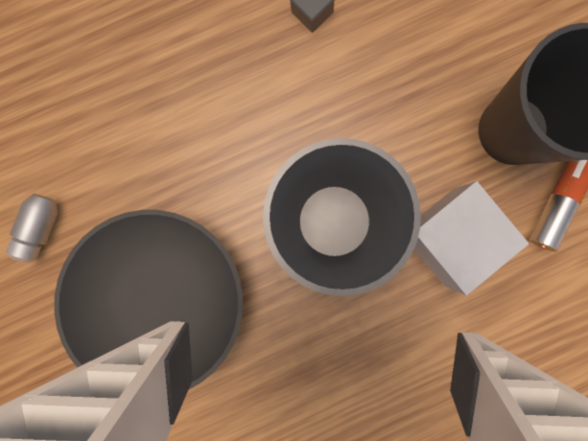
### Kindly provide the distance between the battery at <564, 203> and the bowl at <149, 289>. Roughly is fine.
27 centimeters.

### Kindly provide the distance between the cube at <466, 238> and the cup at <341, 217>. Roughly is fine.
8 centimeters.

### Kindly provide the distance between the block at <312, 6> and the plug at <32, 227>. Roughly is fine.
23 centimeters.

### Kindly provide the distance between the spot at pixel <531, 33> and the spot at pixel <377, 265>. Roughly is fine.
20 centimeters.

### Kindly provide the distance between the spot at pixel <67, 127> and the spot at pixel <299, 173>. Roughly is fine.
18 centimeters.

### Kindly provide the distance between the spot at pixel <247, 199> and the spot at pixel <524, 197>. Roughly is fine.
18 centimeters.

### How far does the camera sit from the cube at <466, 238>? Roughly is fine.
27 centimeters.

